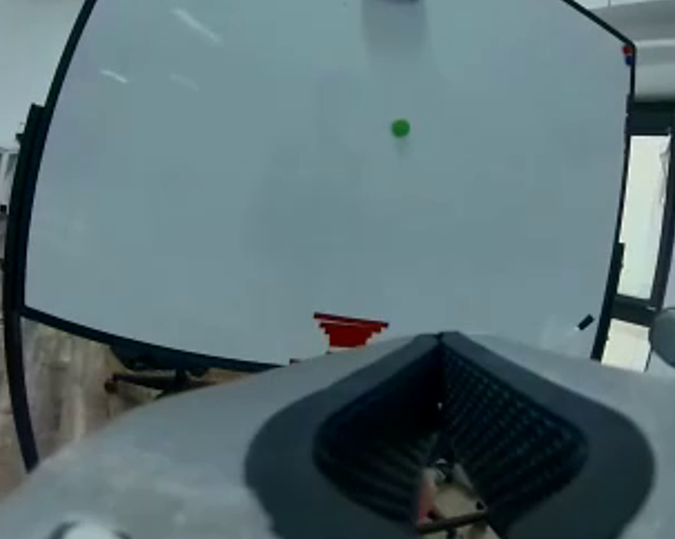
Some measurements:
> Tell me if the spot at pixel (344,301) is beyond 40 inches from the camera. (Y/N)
N
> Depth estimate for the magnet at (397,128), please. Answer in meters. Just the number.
0.524
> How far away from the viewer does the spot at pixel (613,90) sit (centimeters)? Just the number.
56.7
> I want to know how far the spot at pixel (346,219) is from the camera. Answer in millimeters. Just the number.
553
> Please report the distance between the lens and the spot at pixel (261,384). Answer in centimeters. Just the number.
9.8
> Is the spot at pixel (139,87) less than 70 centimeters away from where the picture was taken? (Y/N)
Y
